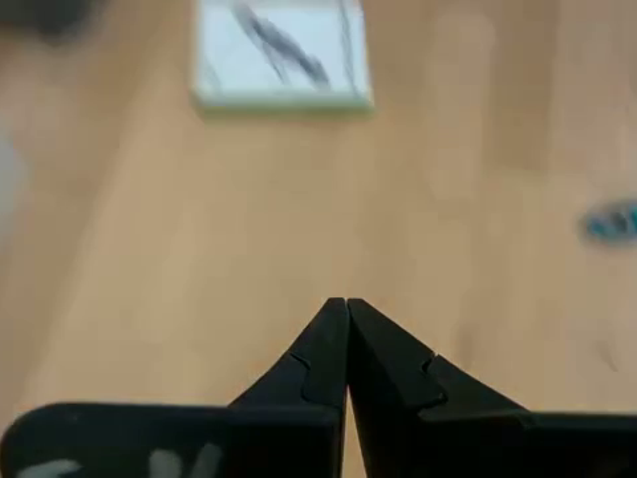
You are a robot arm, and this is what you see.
Work out how far point (41, 71) is from the camera's viewpoint. Measure in mm. Number only.
=> 289
What's the range from the camera to point (357, 124)? Measure in mm. Number only.
=> 302
Quick check: how far is point (357, 124) from point (358, 347)? Measure in mm. Number only.
=> 241
